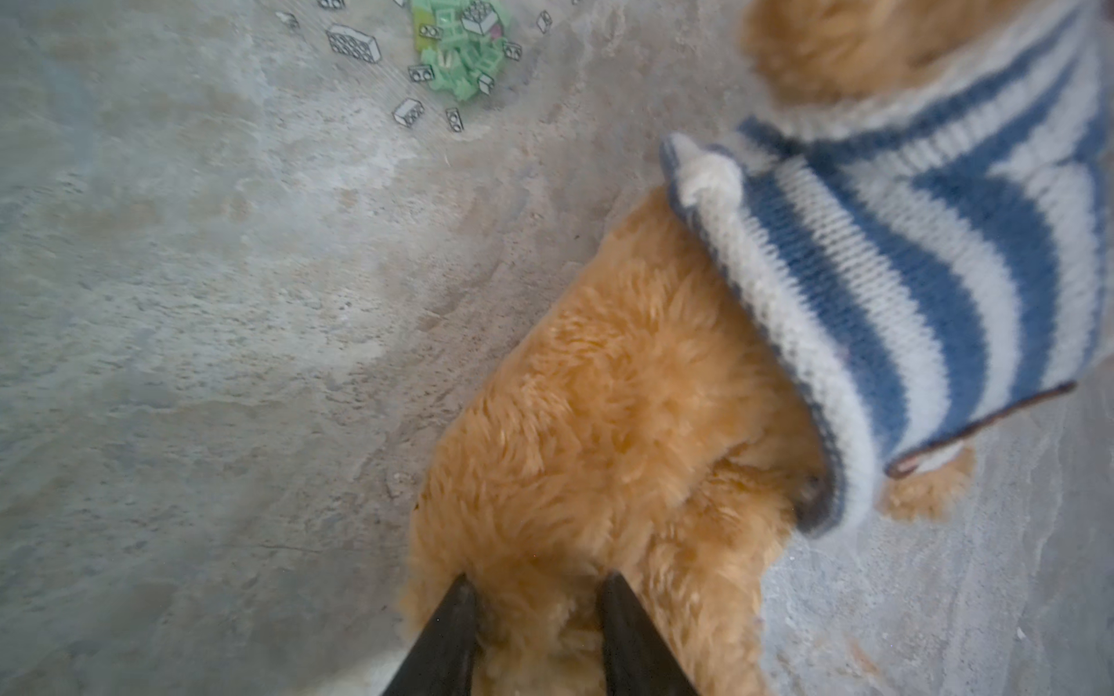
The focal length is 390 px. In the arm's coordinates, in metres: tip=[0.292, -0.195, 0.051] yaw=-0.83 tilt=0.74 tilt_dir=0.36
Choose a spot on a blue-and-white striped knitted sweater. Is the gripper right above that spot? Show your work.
Blue-and-white striped knitted sweater: pixel (903, 225)
Going straight down, the gripper lands at: (534, 595)
Offset right in the picture ≈ 0.058 m
Offset up in the picture ≈ 0.071 m
Picture right, in the arm's axes = (cos(yaw), sin(yaw)) = (cos(-0.83), sin(-0.83)) = (0.675, -0.738)
Picture up, in the arm's axes = (-sin(yaw), cos(yaw)) = (0.738, 0.675)
Move = offset right × picture right + offset up × picture up = 0.058 × (0.675, -0.738) + 0.071 × (0.738, 0.675) = (0.092, 0.005) m
New position = tip + move = (0.292, -0.195) + (0.092, 0.005) = (0.384, -0.190) m
Length of the move = √(0.092² + 0.005²) = 0.092 m
Lined up (within 0.02 m)? 0.092 ≥ 0.02, so no
